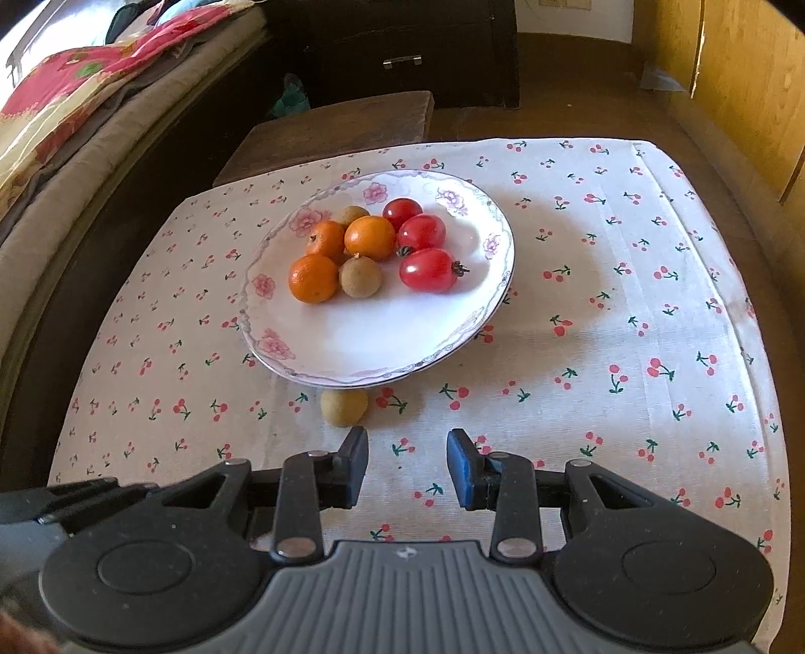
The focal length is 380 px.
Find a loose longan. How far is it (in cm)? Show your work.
Location: (343, 406)
Endpoints: (321, 408), (367, 408)
Apparent size = 367 - 321 = 46 px
Real size ≈ 2.6 cm
Distance from the camera = focal length · real size / apparent size = 380 · 2.6 / 46 = 21.5 cm
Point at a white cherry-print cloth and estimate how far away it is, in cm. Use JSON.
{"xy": [603, 326], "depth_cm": 20.6}
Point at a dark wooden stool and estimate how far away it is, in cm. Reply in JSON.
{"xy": [342, 126], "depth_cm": 40.1}
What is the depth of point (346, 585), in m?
0.049
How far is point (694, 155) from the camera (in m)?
0.615
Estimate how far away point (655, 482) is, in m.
0.158
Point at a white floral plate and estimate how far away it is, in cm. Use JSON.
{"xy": [361, 332], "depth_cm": 23.7}
